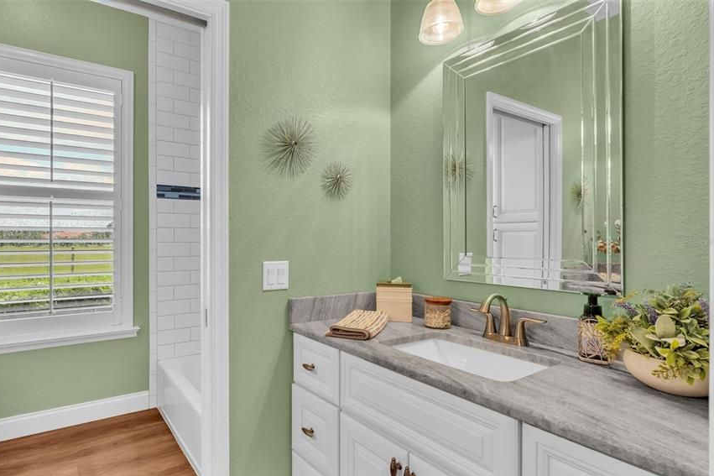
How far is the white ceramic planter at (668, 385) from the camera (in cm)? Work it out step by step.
Endpoints: (622, 361), (709, 392)
Real span ≈ 21.1 cm
Span in the image = √((709 − 622)² + (392 − 361)²) = 92 px
Focal length ≈ 410 px
Depth = focal length × real span ÷ span in the image = 410 × 21.1 ÷ 92 = 94.0 cm
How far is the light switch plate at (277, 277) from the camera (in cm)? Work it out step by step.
Endpoints: (275, 260), (275, 290)
Real span ≈ 12.3 cm
Span in the image = 290 − 260 = 30 px
Depth = focal length × real span ÷ span in the image = 410 × 12.3 ÷ 30 = 168.1 cm
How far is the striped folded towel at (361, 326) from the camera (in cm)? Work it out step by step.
Endpoints: (326, 335), (388, 316)
Real span ≈ 23.7 cm
Span in the image = √((388 − 326)² + (335 − 316)²) = 65 px
Depth = focal length × real span ÷ span in the image = 410 × 23.7 ÷ 65 = 149.5 cm
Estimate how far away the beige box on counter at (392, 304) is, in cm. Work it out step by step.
Endpoints: (394, 283), (394, 322)
Real span ≈ 16.5 cm
Span in the image = 322 − 283 = 39 px
Depth = focal length × real span ÷ span in the image = 410 × 16.5 ÷ 39 = 173.5 cm
